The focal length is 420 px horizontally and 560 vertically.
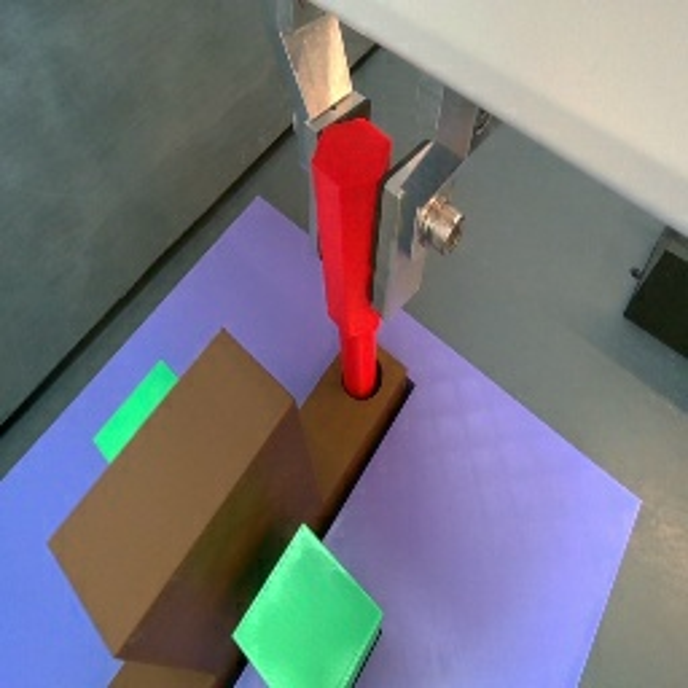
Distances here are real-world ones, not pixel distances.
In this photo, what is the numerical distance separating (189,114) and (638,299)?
321 millimetres

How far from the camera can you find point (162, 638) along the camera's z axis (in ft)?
0.34

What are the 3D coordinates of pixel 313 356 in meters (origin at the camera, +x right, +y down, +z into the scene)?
(-0.011, 0.003, 0.212)

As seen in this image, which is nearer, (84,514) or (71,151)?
(84,514)

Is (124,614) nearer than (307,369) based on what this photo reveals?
Yes

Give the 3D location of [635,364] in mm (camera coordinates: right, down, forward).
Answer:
(185, 8, 257)

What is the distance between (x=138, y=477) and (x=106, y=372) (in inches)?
5.13

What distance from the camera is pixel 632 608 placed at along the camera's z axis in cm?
20.5

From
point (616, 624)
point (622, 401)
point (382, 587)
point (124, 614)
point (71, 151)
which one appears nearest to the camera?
point (124, 614)

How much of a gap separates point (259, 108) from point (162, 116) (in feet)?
0.25

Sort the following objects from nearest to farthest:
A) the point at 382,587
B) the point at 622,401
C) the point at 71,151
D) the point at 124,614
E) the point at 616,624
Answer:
the point at 124,614, the point at 382,587, the point at 616,624, the point at 622,401, the point at 71,151

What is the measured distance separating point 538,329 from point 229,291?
0.638ft

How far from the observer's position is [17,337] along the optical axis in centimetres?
26.6

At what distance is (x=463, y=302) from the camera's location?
0.28 metres

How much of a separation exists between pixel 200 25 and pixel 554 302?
0.30m

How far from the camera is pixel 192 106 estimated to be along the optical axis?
0.31 meters

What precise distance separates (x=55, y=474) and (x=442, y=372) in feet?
0.61

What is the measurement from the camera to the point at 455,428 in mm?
192

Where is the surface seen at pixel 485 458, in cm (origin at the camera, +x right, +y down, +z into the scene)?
(6.6, 3.7, 18.5)

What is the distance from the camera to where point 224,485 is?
10.4 centimetres

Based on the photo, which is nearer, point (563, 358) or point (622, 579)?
point (622, 579)

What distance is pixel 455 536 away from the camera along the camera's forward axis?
0.568 ft

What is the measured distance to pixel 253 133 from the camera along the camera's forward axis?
0.34m
